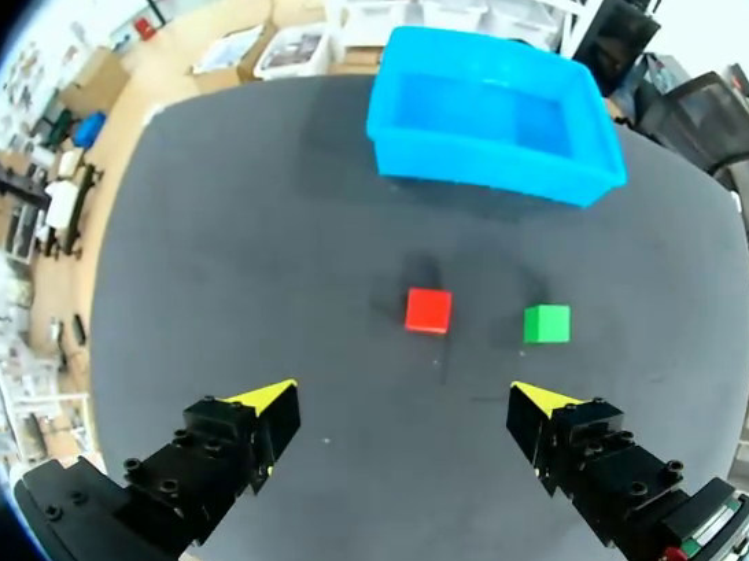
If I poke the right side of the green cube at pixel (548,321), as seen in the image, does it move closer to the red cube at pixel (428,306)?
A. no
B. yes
B. yes
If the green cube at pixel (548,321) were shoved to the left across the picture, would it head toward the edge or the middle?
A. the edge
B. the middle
B. the middle
